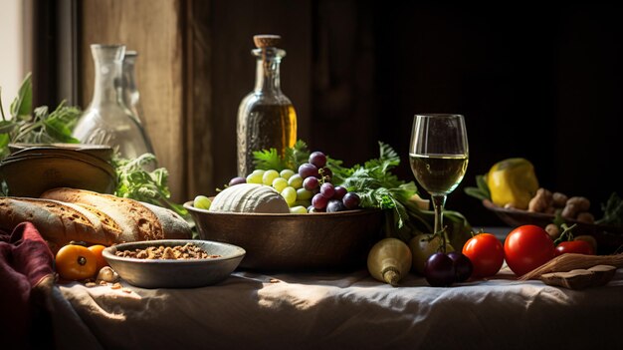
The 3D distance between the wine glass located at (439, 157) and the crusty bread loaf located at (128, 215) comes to 44 cm.
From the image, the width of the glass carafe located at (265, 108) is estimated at 9 cm.
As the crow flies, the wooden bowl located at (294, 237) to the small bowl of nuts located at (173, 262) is 19 cm.
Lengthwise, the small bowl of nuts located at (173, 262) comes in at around 17 cm.
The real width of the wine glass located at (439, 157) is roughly 8 cm.
